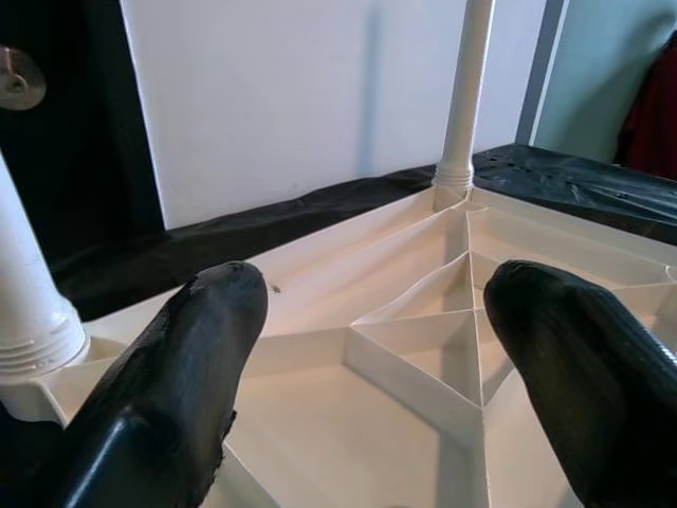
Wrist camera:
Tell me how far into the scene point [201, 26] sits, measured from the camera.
44.4 cm
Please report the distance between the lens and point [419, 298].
33.5 cm
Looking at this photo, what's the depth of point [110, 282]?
40.1 cm
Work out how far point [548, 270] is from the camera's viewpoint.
8.7 cm
